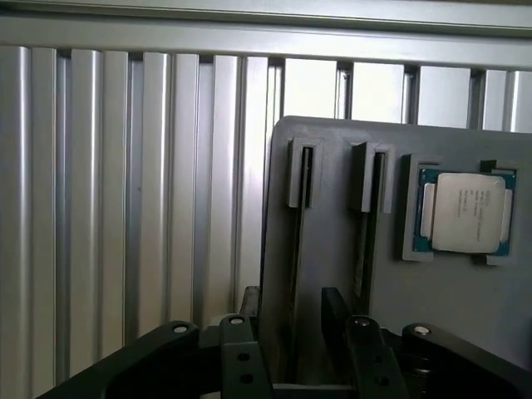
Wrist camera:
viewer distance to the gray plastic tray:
186 mm
